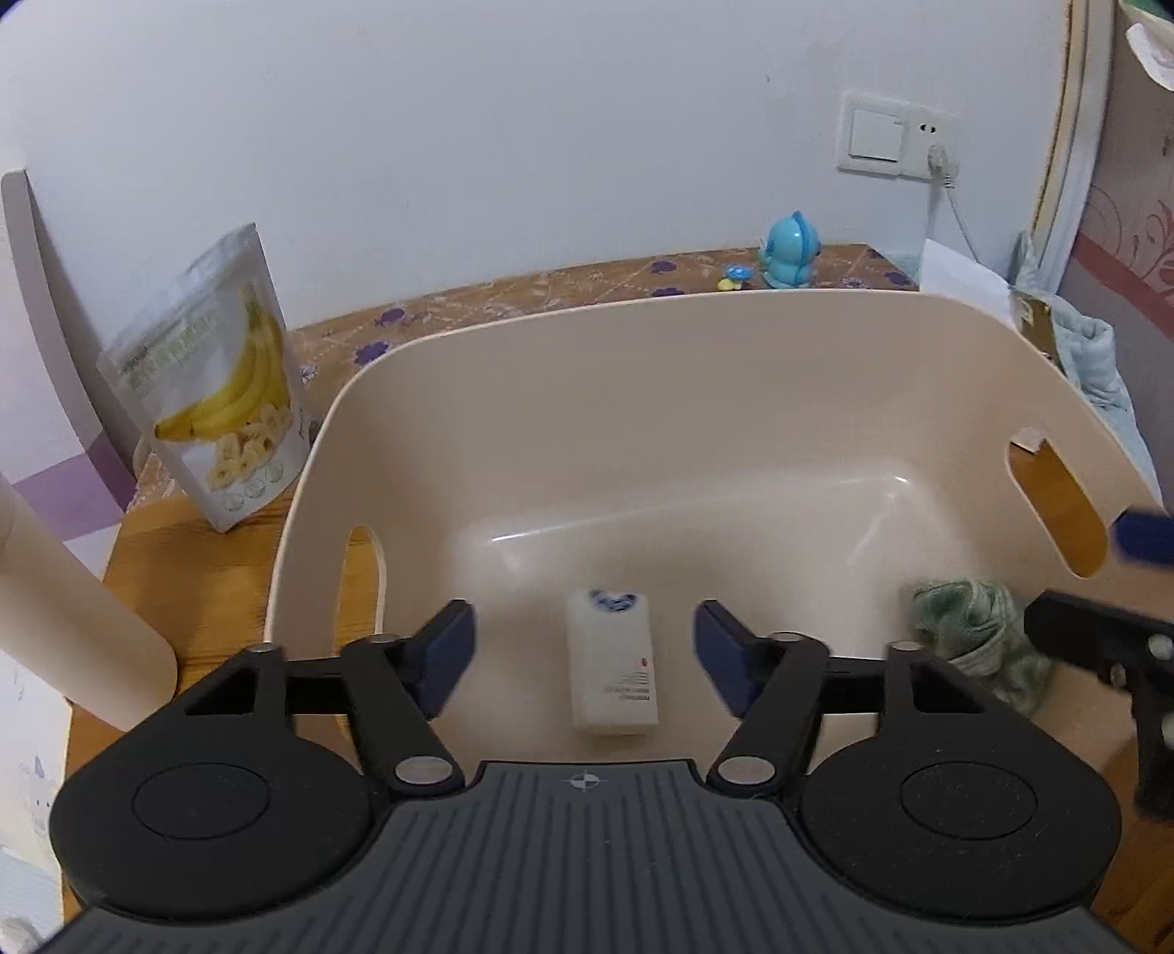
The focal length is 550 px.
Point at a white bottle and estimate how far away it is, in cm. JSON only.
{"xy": [609, 634], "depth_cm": 21.6}
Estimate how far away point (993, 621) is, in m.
0.18
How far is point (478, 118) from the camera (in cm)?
36.7
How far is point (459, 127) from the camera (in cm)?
36.9
